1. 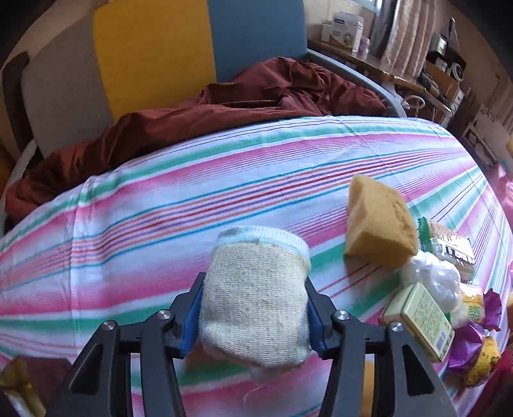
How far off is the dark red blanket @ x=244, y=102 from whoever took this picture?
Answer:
About 27.5cm.
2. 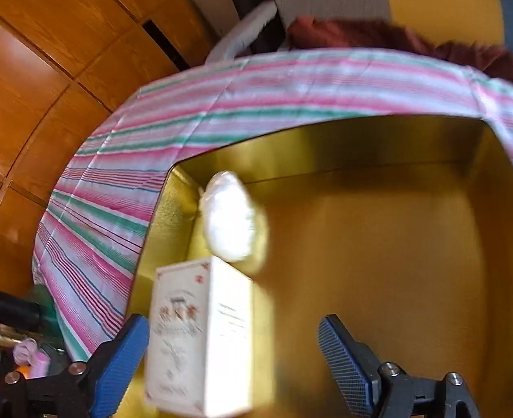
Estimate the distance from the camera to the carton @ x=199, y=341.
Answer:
About 11.2cm.
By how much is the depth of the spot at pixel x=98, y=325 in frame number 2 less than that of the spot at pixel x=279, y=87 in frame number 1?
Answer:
6.4cm.
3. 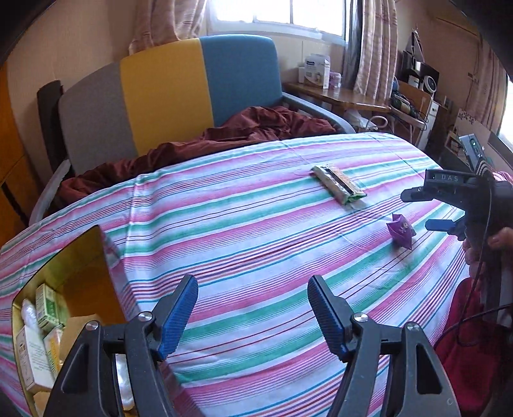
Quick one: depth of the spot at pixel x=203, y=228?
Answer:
About 26.6cm.
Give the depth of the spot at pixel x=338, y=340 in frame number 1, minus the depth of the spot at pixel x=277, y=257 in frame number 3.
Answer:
-17.1cm.
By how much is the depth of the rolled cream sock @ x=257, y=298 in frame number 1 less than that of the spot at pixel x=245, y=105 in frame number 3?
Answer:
72.4cm.
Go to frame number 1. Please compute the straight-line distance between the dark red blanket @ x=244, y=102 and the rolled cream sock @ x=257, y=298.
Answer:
About 29.8cm.
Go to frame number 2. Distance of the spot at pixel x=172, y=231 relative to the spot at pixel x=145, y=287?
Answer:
About 5.1cm.
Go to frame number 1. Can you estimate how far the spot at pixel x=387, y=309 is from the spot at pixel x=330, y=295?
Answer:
About 4.9cm.
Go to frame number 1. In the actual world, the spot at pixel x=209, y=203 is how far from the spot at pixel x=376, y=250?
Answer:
About 13.3cm.
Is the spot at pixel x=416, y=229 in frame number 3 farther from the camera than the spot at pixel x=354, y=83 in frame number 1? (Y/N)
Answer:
N.
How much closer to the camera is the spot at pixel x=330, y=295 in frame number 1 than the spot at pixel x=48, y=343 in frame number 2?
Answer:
14.9cm.
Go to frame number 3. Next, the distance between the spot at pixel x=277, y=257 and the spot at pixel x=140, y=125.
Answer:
About 82.8cm.
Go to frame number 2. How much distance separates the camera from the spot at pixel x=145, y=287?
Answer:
About 15.8cm.
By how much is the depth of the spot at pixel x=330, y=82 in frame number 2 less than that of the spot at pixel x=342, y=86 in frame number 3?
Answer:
91.7cm.
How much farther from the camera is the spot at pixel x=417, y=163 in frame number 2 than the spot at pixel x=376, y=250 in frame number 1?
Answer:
4.6cm.
